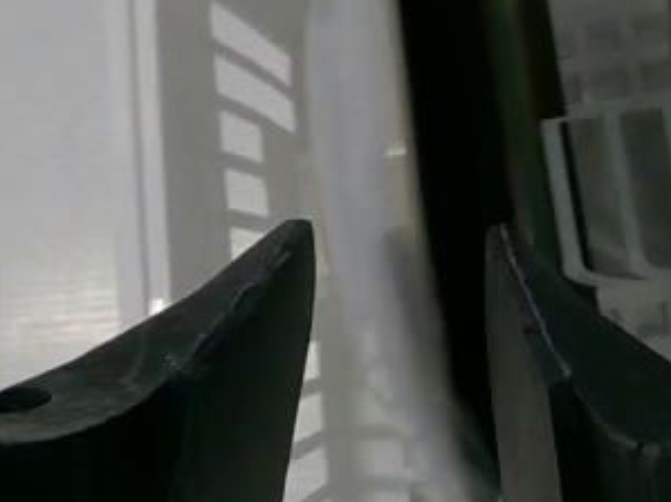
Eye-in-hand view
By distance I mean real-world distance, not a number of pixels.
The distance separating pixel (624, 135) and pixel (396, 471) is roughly 6.5 inches.
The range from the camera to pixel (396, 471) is 14.5 inches.
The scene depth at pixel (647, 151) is 13.9 inches.
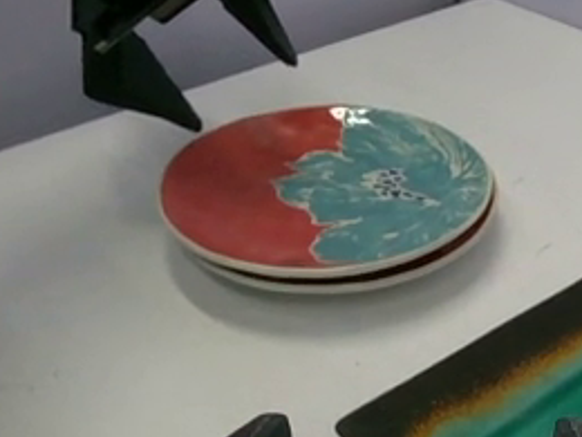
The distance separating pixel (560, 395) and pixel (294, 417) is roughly 5.4 inches.
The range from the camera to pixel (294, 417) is 17.8 inches.
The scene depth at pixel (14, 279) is 22.9 inches.
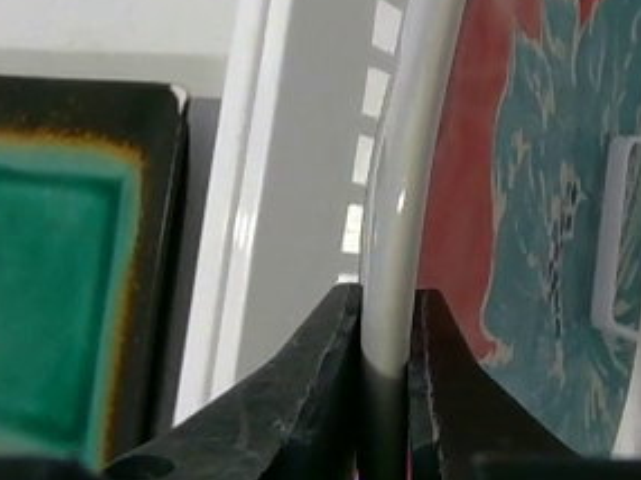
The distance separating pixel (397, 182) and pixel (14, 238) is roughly 14.2 inches.
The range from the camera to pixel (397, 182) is 4.4 inches.
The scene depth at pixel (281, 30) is 8.5 inches.
